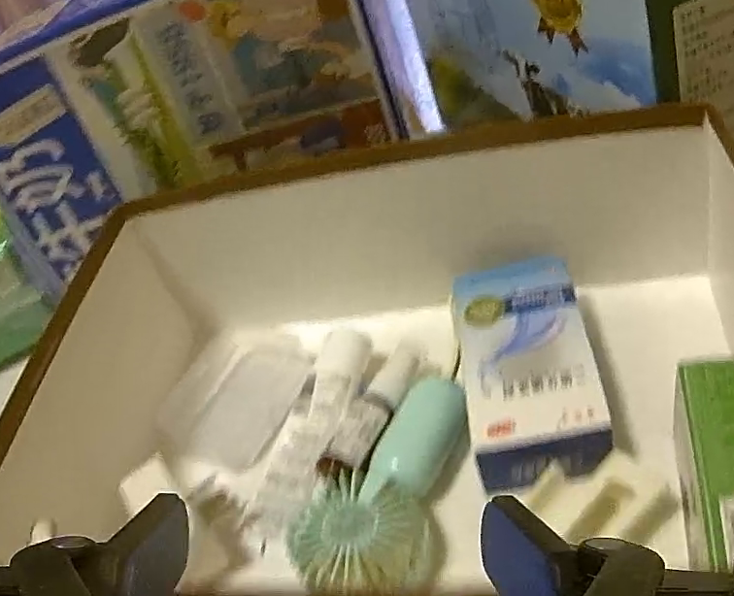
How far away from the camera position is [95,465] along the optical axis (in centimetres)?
35.6

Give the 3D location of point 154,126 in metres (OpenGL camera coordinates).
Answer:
(-0.129, 0.106, -0.423)

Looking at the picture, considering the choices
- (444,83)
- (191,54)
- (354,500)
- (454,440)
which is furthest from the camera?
(444,83)

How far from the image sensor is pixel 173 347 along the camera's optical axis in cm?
45.5

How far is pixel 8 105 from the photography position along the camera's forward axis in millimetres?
404

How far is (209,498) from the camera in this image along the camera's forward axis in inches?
13.75

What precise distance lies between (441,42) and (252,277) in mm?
232

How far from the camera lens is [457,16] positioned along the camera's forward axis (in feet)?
1.56

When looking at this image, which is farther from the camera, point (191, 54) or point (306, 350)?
point (306, 350)

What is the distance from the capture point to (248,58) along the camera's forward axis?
397 mm

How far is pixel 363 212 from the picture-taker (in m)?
0.40

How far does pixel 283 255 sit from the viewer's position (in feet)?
1.40

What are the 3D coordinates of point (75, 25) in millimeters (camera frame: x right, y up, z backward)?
(-166, 160, -376)

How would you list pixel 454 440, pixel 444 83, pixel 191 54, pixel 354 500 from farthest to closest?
pixel 444 83 > pixel 191 54 > pixel 454 440 > pixel 354 500

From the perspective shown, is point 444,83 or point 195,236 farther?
point 444,83

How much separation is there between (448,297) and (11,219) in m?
0.30

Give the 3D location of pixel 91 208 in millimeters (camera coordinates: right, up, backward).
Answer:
(-183, 62, -461)

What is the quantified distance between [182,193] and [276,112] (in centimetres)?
7.4

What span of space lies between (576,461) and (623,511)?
0.04 metres

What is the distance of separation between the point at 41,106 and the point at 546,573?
415 mm

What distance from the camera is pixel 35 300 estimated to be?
0.50m

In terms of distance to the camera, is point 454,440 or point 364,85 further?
point 364,85

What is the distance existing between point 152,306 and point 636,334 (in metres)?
0.29
